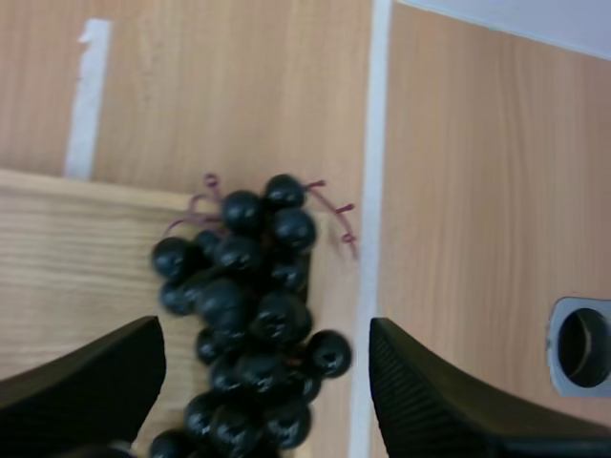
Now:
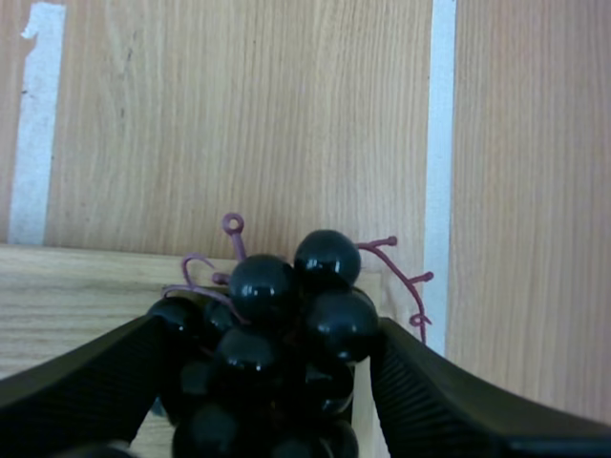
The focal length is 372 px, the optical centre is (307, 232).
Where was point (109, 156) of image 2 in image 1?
[138, 127]
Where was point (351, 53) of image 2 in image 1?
[312, 67]
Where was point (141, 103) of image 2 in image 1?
[162, 92]
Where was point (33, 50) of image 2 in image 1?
[87, 51]
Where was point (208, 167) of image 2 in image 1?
[208, 139]
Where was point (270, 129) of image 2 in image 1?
[253, 115]
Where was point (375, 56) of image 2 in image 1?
[329, 70]
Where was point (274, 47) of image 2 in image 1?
[258, 59]
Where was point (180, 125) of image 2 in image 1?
[190, 109]
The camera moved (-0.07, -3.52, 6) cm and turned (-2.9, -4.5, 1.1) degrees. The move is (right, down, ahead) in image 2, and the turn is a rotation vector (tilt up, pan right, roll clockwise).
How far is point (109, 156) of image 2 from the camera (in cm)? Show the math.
Same point in image 1: (138, 127)
Lens distortion: small
Corrected for the turn = (138, 127) rotated by (2.9, 4.5, -1.1) degrees = (168, 113)
Parallax in x = 168 - 109 = 59 px
Pixels from centre = 168 - 307 = -139 px
Depth = (focal length × move right - pixels from centre × move ahead) / parallax = (372 × (-0.07) - (-139) × 6) / 59 = (-26.04 - (-834)) / 59 = 807.96 / 59 = 13.7 cm
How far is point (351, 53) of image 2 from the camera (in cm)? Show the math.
Same point in image 1: (312, 67)
Lens distortion: small
Corrected for the turn = (312, 67) rotated by (2.9, 4.5, -1.1) degrees = (338, 43)
Parallax in x = 338 - 351 = -13 px
Pixels from centre = 338 - 307 = 31 px
Depth = (focal length × move right - pixels from centre × move ahead) / parallax = (372 × (-0.07) - 31 × 6) / (-13) = (-26.04 - 186) / (-13) = -212.04 / (-13) = 16.3 cm
